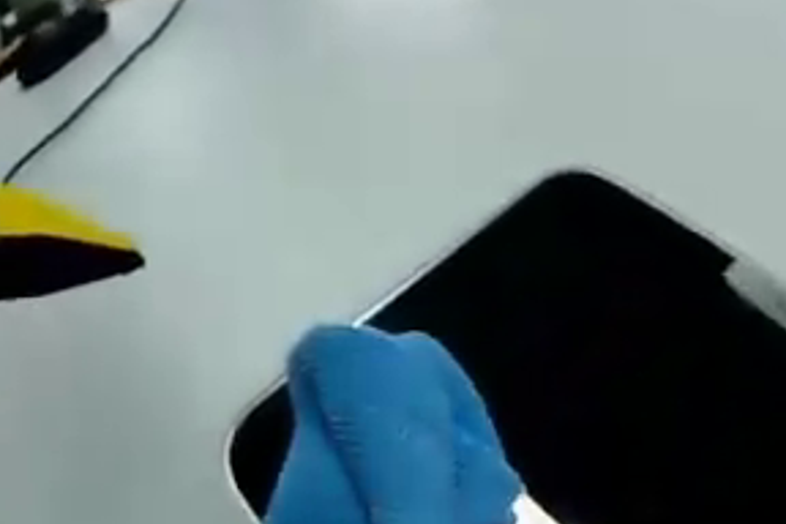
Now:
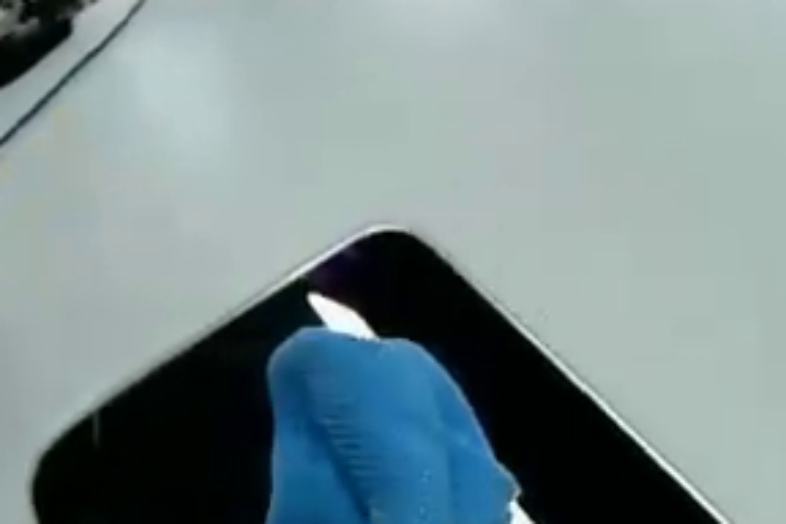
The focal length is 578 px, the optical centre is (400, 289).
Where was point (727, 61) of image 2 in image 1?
[776, 35]
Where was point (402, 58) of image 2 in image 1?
[494, 35]
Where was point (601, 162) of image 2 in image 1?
[706, 118]
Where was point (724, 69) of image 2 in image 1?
[776, 42]
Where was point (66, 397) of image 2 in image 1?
[221, 366]
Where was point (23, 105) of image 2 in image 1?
[70, 101]
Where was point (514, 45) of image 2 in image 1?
[594, 23]
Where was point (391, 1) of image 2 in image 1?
out of view
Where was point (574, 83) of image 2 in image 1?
[659, 54]
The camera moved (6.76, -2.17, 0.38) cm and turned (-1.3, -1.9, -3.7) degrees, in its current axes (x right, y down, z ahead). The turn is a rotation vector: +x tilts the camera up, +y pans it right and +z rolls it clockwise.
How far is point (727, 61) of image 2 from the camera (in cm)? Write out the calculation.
Match in image 1: (776, 35)
Lens distortion: too large to triangulate
Depth by eye: about 23.8 cm
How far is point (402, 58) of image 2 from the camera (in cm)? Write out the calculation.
Match in image 1: (494, 35)
Lens distortion: too large to triangulate
Depth by eye: about 27.6 cm
